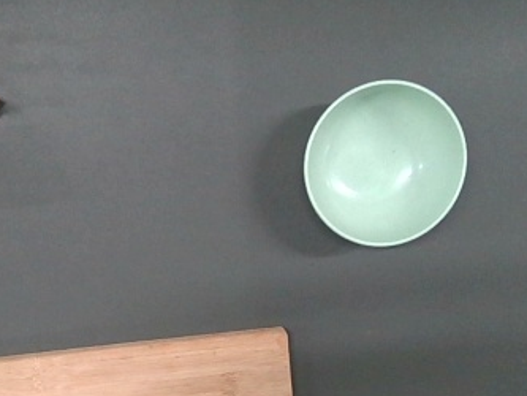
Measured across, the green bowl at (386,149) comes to 133mm.
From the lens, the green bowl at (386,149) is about 541mm away.
